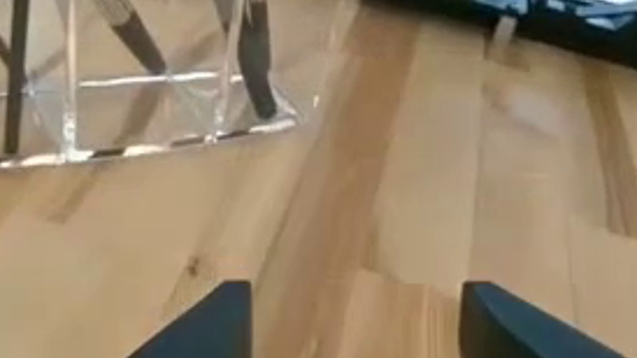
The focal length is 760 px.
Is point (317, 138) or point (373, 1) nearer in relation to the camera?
point (317, 138)

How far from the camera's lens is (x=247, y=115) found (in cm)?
37.4

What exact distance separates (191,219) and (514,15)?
1.008 ft

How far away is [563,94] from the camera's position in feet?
1.57

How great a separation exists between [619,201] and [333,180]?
151 mm

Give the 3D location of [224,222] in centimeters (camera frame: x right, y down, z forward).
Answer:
(-3.9, 1.8, 30.6)

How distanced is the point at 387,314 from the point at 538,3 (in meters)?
0.33

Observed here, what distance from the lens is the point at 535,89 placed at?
474mm

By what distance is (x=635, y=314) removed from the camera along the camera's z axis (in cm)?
31.5

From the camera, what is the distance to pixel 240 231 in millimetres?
304

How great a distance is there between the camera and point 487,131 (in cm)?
41.7

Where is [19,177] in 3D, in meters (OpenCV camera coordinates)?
(-0.121, 0.000, 0.302)

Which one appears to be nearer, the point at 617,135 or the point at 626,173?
the point at 626,173

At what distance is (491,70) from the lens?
48.3cm

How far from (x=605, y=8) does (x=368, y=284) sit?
0.35 m

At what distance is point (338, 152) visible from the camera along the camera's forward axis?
367 mm

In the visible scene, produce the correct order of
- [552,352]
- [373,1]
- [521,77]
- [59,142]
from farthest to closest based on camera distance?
[373,1] → [521,77] → [59,142] → [552,352]
